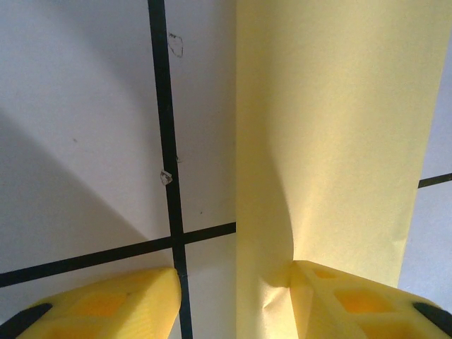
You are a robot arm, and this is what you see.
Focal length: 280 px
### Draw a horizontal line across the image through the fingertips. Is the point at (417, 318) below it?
Yep.

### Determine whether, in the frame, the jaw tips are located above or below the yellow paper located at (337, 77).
The jaw tips appear below the yellow paper located at (337, 77) in the frame.

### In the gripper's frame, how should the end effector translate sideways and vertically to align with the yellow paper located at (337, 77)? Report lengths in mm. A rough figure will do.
Shift 34 mm right and 60 mm up.

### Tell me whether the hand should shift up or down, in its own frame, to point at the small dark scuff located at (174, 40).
Move the gripper up.

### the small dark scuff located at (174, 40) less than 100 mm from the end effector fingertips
yep

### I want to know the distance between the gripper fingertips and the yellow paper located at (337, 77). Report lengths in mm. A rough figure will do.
It's 73 mm.

